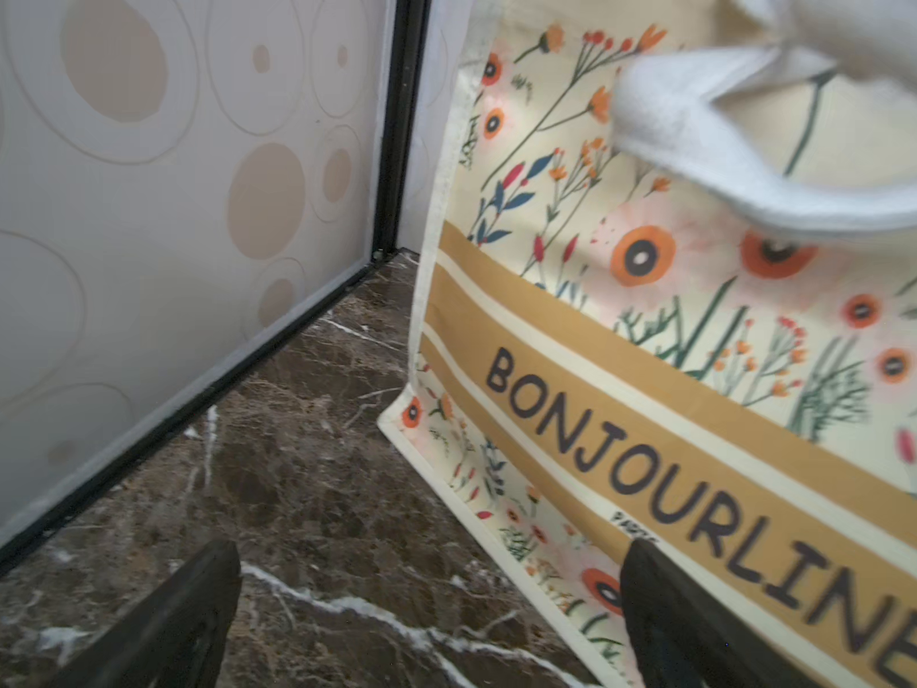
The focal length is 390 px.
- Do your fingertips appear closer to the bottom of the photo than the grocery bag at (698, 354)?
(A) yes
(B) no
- (A) yes
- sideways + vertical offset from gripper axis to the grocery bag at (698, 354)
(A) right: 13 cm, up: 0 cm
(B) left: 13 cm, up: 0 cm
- (A) right: 13 cm, up: 0 cm
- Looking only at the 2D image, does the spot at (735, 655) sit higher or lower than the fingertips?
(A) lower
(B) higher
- (A) lower
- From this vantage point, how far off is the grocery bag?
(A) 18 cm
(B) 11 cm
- (A) 18 cm
